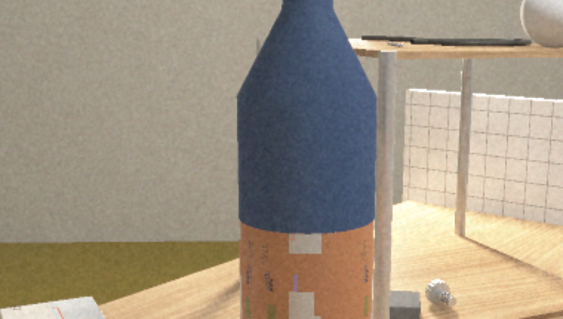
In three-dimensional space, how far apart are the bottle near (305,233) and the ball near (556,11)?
38.2 cm
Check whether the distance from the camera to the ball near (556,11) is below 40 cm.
No
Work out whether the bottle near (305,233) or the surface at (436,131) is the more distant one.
The surface at (436,131)
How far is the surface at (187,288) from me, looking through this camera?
85.6 cm
